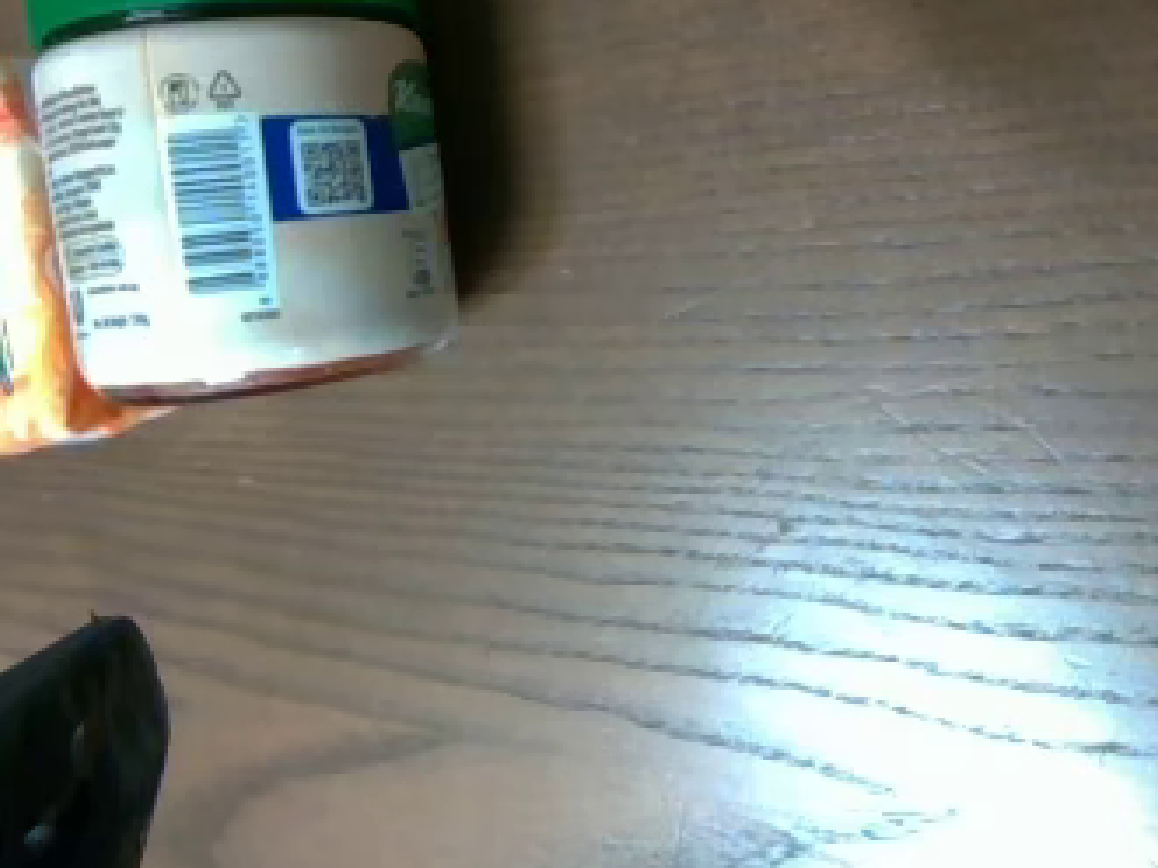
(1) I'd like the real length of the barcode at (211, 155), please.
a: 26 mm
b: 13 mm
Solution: a
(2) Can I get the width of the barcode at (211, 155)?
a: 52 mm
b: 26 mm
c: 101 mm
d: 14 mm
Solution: d
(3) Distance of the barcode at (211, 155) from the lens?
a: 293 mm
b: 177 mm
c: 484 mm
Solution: b
